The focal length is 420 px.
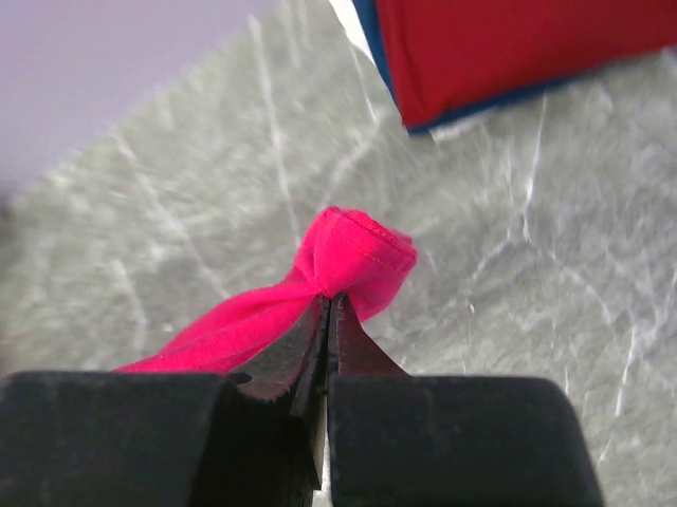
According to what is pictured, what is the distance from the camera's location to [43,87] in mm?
471

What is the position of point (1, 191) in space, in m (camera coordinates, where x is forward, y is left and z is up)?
(0.593, 0.498, 0.086)

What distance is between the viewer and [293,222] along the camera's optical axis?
1.565ft

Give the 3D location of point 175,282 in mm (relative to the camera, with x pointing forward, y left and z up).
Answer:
(519, 215, -39)

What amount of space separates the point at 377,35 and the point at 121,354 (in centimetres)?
49.3

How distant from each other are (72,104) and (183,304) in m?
0.284

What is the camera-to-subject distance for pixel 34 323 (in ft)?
1.917

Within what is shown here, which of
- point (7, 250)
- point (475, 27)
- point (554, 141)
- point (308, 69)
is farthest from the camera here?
point (7, 250)

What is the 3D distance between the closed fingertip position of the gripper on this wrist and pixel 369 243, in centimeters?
3.4

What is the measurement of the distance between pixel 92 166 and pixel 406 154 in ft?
1.421

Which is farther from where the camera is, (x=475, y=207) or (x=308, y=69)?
(x=308, y=69)

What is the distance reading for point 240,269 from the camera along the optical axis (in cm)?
49.3

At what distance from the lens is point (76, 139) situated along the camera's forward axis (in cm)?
56.4

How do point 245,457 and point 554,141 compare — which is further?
point 554,141

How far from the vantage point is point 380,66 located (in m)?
0.424

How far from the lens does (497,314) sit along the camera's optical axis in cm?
40.8

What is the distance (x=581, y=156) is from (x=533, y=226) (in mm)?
79

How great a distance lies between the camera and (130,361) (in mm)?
532

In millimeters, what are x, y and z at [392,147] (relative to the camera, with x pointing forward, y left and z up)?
(448, -49, 112)

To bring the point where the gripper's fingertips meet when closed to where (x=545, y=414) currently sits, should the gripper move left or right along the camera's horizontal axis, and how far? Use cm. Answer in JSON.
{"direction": "right", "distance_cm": 2.1}

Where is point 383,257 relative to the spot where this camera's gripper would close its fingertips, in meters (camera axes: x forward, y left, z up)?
(0.024, -0.020, 0.016)

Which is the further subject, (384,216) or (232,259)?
(232,259)

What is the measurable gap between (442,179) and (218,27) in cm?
32.9

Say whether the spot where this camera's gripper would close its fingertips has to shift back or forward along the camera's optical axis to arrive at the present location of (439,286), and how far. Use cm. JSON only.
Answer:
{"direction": "forward", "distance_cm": 27.6}

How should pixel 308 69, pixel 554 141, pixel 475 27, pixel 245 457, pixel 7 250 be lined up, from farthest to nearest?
pixel 7 250, pixel 308 69, pixel 554 141, pixel 475 27, pixel 245 457

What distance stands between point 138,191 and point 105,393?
22.75 inches

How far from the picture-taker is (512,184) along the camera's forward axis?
1.347 ft
